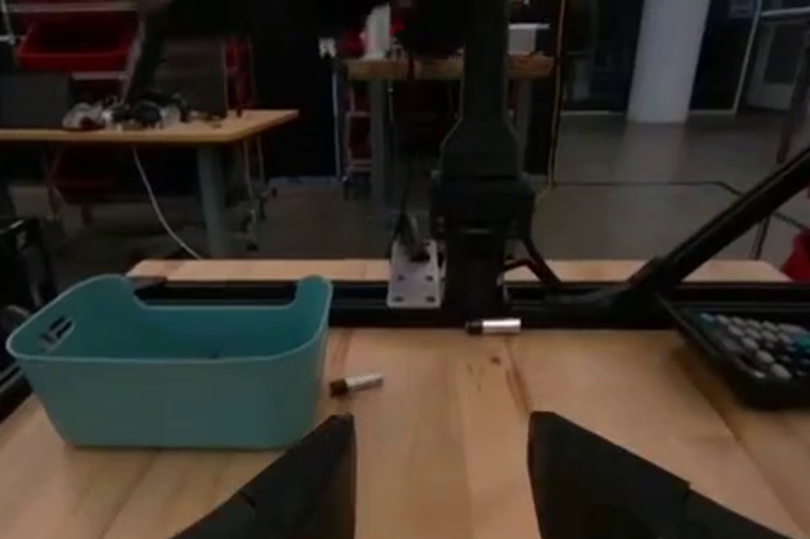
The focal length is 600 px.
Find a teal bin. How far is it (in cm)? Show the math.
Pixel: (154, 376)
Endpoints: (19, 363), (323, 363)
Size in pixels = 323 - 19 = 304 px
True size ~ 18.5 cm
Depth = focal length * true size / size in pixels = 600 * 18.5 / 304 = 36.5 cm
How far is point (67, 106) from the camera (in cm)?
236.7
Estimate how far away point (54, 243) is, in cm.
312.2
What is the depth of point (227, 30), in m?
0.248
